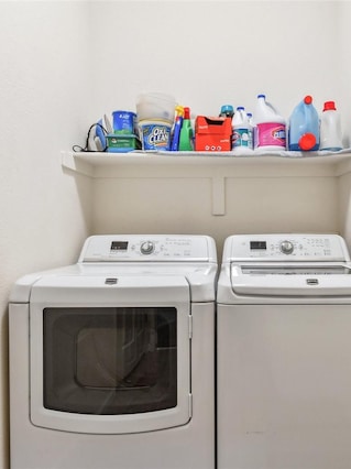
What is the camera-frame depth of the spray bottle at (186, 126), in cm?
184.6
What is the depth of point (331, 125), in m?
1.834
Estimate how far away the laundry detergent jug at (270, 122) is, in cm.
182.3
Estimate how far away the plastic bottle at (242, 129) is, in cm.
184.6
